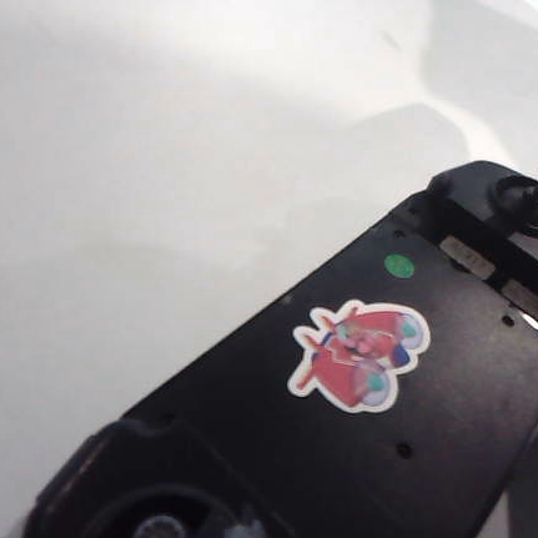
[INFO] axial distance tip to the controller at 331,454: 4.1 cm
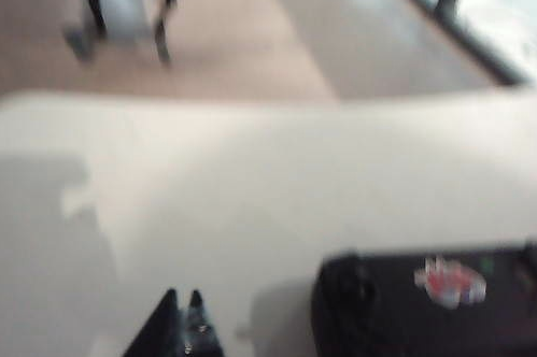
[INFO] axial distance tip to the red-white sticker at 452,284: 18.6 cm
